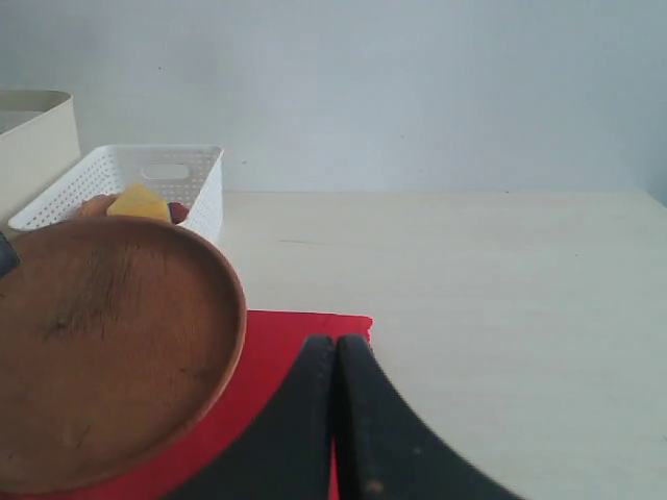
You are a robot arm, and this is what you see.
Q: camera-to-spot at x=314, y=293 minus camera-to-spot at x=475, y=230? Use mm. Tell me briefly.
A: Around -113 mm, I think.
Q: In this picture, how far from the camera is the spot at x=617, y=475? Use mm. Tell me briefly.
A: That's 324 mm.
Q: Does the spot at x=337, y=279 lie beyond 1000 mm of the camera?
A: No
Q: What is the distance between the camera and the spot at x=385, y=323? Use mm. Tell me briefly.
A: Depth: 455 mm.
